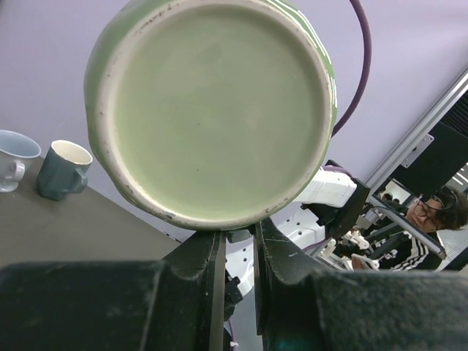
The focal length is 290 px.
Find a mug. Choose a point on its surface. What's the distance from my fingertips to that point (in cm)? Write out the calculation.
Where the fingertips would meet: at (239, 212), depth ≈ 14.9 cm
Mug: at (62, 177), depth ≈ 58.2 cm
Forward = object depth - fingertip depth = 58.2 - 14.9 = 43.3 cm
Right of the fingertips ≈ -36.2 cm
Down from the fingertips ≈ -1.7 cm
Straight-line distance = √(forward² + right² + down²) = √(43.3² + (-36.2)² + (-1.7)²) = 56.5 cm
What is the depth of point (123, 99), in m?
0.08
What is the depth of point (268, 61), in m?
0.08
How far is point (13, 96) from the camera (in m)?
0.74
